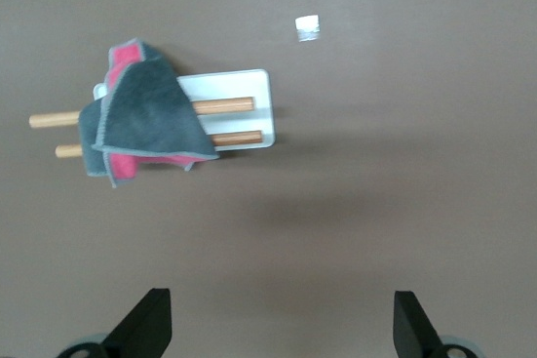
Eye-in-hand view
- Which horizontal direction does the cloth at [145, 121] take toward the small pale scrap in this image, right or left?
- Right
- To bring the cloth at [145, 121] over to the small pale scrap, does the robot need to move it down or up in the image?
- Up
